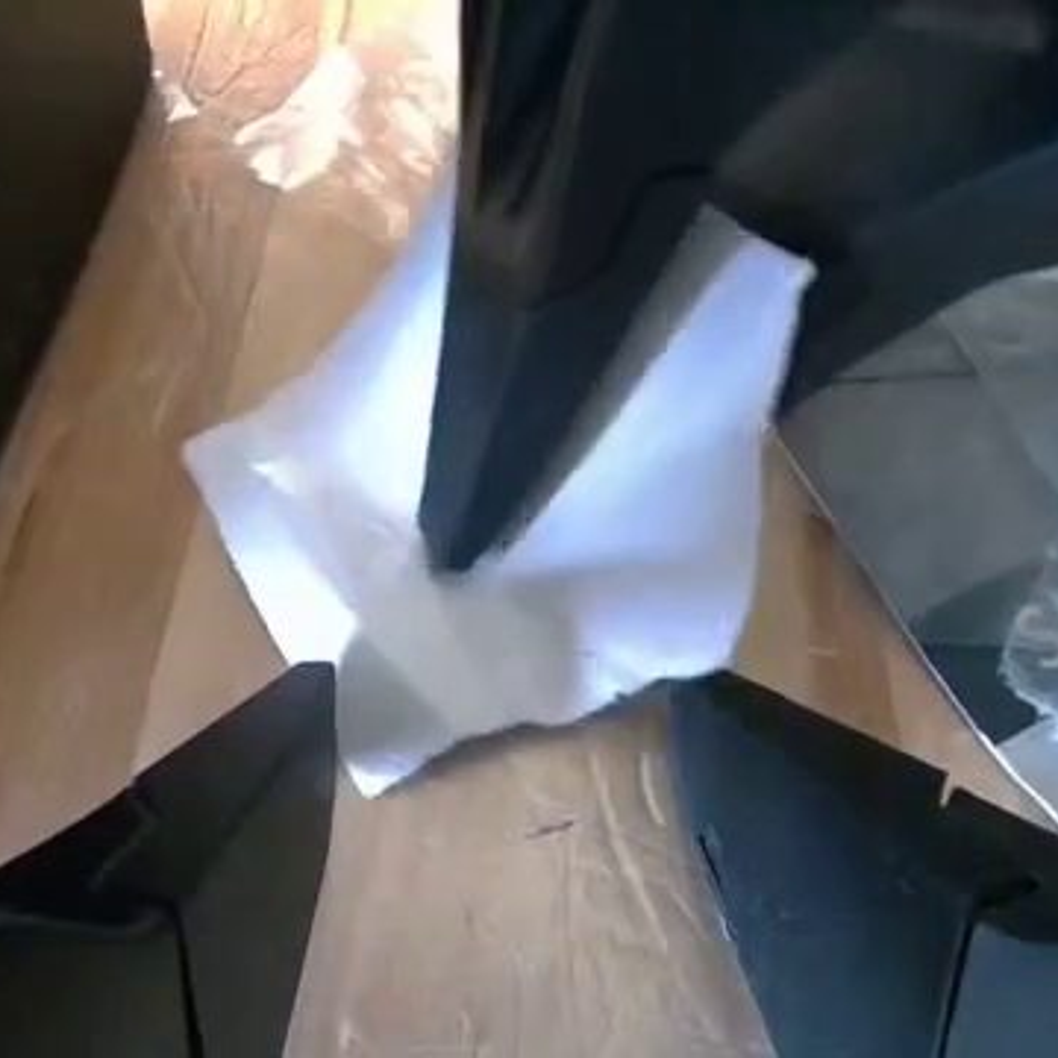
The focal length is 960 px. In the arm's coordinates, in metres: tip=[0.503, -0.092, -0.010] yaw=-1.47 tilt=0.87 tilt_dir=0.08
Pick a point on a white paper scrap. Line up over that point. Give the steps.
White paper scrap: at (659, 530)
Where the gripper would land: (503, 702)
Error right in the image: about 0.019 m
Error up in the image: about 0.018 m
Image right, in the arm's axes = (cos(yaw), sin(yaw)) = (cos(-1.47), sin(-1.47)) = (0.101, -0.995)
Image up, in the arm's axes = (-sin(yaw), cos(yaw)) = (0.995, 0.101)
Move = error right * image right + error up * image up = 0.019 * (0.101, -0.995) + 0.018 * (0.995, 0.101) = (0.020, -0.017) m
Target = tip + move = (0.503, -0.092) + (0.020, -0.017) = (0.523, -0.109) m
Distance to move = sqrt(0.020^2 + (-0.017)^2) = 0.026 m
Lined up to begin with (within 0.02 m)? 0.026 >= 0.02, so no
